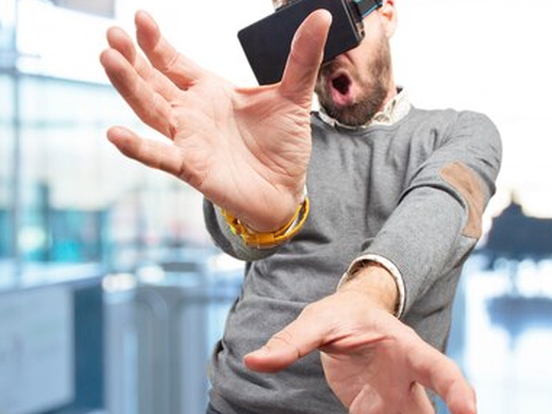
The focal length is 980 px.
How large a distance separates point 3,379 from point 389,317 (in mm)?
2471

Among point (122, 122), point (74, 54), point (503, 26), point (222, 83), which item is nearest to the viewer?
point (222, 83)

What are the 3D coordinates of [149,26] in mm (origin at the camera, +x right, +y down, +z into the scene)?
(-156, -223, 1201)

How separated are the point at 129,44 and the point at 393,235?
1.23ft

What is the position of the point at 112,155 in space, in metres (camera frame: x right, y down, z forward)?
(-1.20, -0.38, 7.08)

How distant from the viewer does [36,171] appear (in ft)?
19.1

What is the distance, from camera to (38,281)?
11.2 ft

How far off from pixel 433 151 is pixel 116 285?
13.6ft

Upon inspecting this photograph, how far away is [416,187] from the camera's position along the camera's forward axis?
1222 millimetres

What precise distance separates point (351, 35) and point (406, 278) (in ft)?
1.12

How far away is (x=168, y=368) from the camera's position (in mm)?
5023

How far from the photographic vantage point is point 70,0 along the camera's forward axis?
5.01 metres

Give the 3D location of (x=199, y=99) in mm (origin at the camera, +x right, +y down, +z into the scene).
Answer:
(-96, -135, 1219)

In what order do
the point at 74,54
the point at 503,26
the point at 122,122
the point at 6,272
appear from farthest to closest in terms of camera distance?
the point at 122,122 → the point at 74,54 → the point at 503,26 → the point at 6,272

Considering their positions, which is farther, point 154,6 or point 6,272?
point 154,6

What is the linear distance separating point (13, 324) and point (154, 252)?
4309 millimetres

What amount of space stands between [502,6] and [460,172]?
12.7ft

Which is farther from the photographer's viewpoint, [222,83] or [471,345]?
[471,345]

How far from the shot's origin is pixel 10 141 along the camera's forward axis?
551cm

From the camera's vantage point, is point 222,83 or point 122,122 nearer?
point 222,83

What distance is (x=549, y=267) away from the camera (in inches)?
405

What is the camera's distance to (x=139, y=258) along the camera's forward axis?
7194 millimetres

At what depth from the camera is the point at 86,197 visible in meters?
6.74
